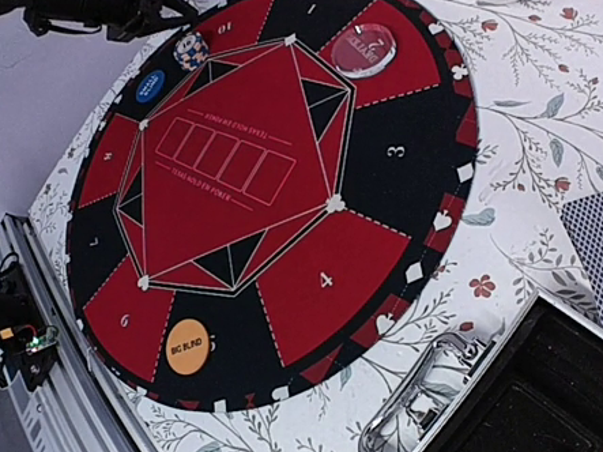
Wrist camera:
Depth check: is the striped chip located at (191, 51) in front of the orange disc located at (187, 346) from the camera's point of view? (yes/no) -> no
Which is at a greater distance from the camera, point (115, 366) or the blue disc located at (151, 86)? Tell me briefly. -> The blue disc located at (151, 86), by depth.
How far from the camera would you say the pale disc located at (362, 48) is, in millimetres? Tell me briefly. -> Somewhere near 403 millimetres.
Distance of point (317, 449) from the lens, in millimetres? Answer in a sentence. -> It's 304 millimetres away.
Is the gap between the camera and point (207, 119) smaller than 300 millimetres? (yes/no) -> no
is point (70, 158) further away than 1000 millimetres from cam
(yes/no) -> no
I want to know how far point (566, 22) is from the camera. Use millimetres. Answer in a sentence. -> That's 327 millimetres.
